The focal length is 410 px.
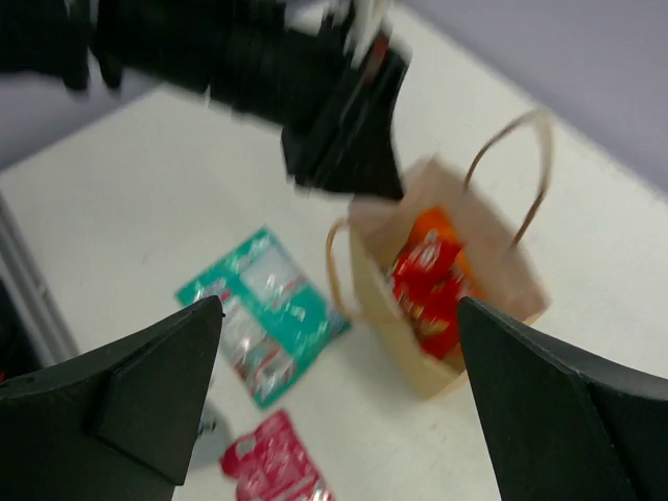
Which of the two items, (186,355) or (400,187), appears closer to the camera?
(186,355)

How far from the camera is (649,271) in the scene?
1.655ft

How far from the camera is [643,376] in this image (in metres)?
0.078

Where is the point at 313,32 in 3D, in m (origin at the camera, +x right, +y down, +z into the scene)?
(-0.016, -0.122, 0.222)

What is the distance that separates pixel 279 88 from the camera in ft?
0.712

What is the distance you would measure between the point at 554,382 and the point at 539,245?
1.615 ft

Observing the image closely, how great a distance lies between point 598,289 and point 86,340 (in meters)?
0.623

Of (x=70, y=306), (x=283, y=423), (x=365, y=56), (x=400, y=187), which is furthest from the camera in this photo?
(x=70, y=306)

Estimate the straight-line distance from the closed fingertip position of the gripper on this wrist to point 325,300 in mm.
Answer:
353

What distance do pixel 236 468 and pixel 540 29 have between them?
2.155 ft

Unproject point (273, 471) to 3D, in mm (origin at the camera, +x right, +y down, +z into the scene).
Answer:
(-70, 218, 414)

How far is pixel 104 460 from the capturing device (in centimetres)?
7.7

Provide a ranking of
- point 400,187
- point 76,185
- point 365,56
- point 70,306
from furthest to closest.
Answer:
1. point 76,185
2. point 70,306
3. point 400,187
4. point 365,56

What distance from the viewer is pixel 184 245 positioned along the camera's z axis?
54.1cm

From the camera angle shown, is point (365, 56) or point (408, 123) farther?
point (408, 123)

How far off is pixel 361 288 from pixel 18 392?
0.340 metres

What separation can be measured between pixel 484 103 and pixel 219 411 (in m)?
0.571

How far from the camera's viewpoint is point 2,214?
56.8cm

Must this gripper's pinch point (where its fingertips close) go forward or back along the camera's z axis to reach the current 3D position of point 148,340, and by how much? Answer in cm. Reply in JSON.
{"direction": "back", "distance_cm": 5.1}

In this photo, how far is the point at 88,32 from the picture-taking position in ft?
0.557

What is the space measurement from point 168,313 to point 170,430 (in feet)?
1.409

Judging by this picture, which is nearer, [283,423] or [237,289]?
[283,423]

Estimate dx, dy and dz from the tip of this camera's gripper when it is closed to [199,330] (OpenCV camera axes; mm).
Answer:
(-43, 5, -23)

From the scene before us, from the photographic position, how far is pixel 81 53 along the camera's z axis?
172 millimetres

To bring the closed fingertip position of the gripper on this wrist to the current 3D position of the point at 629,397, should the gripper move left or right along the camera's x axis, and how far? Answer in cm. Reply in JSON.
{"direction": "right", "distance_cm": 4.4}

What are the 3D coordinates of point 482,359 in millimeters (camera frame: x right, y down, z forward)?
(42, 31, 123)

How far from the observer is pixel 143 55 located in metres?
0.190
